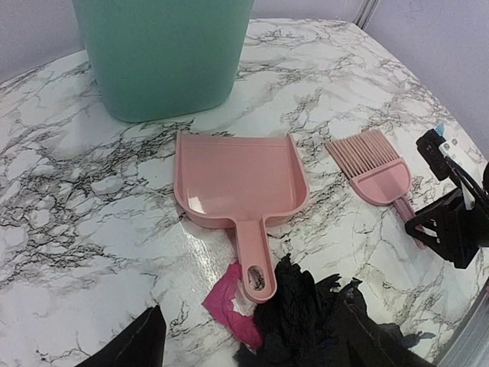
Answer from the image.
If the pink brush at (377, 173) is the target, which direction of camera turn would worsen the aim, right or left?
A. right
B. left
B
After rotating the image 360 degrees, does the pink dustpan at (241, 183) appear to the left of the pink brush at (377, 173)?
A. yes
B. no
A
